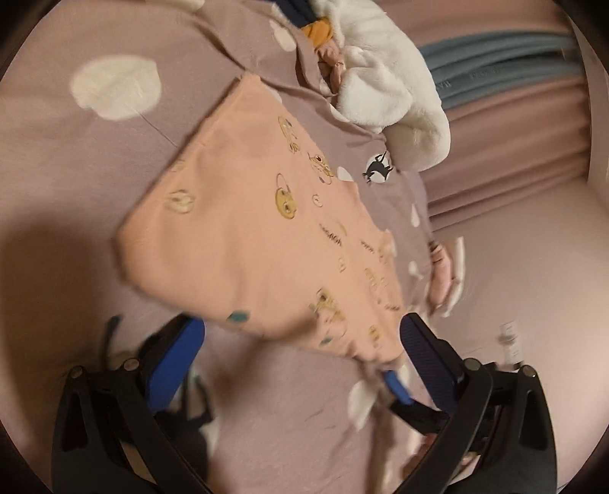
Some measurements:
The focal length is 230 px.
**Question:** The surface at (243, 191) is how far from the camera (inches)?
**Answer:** 4.3

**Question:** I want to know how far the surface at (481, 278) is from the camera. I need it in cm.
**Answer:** 116.3

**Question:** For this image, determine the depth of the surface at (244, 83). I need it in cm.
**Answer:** 14.7

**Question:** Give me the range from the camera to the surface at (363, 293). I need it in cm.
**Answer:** 21.8

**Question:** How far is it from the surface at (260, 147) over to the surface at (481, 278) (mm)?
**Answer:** 1556

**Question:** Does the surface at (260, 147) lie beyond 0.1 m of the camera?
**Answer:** yes

